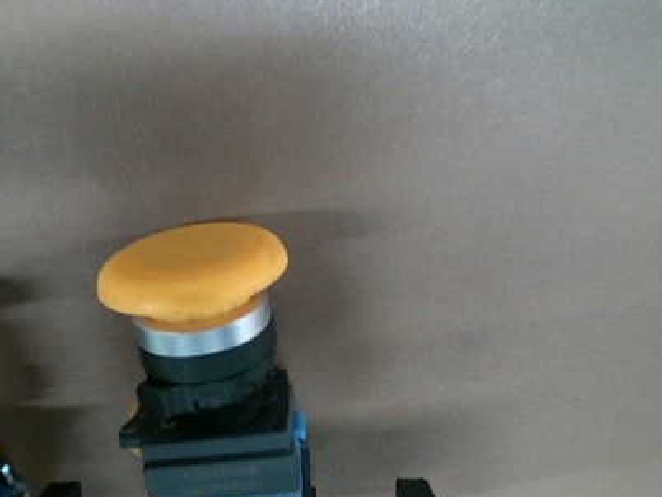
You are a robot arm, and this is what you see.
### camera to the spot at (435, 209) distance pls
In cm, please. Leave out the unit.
15.3

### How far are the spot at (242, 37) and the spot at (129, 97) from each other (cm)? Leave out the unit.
2.9

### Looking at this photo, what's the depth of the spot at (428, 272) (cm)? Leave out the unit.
15.7

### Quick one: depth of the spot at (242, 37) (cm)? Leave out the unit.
13.8

